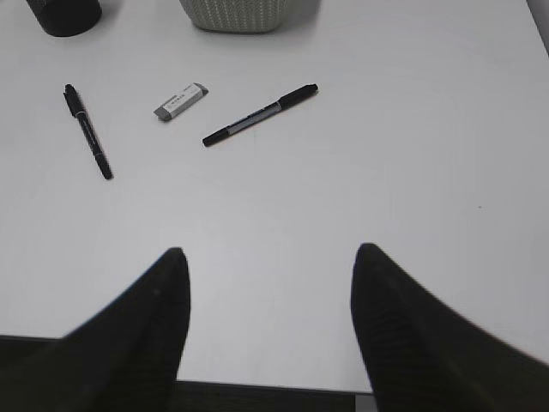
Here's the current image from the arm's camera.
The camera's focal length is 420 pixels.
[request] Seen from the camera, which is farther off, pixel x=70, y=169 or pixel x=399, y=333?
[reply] Pixel x=70, y=169.
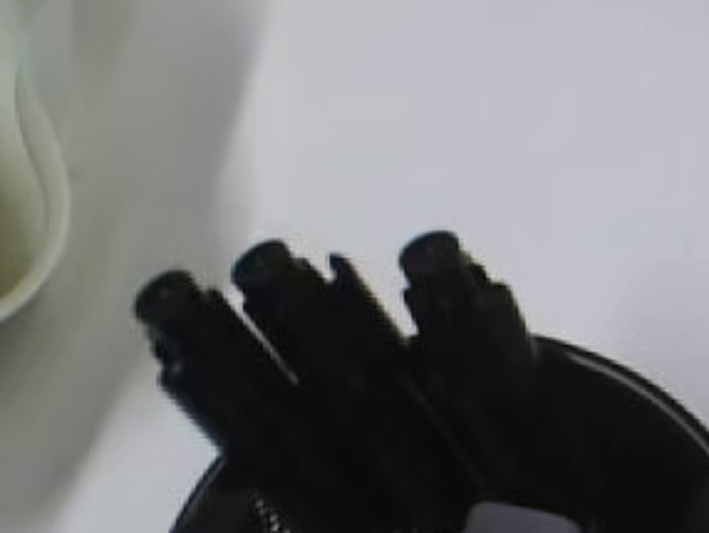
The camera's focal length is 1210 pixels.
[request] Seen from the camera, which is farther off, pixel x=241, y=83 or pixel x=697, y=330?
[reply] Pixel x=241, y=83.
